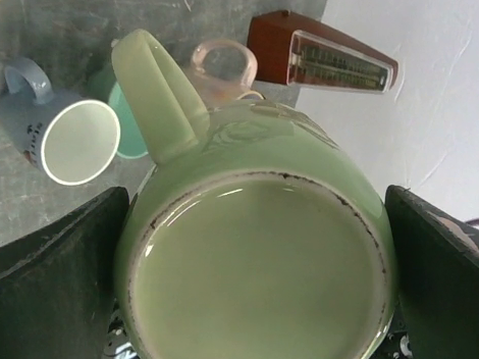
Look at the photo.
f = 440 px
The way the brown metronome must go, vertically in the frame, to land at the light green cup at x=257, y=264 is down.
the light green cup is the destination; in depth from the camera, the brown metronome goes closer
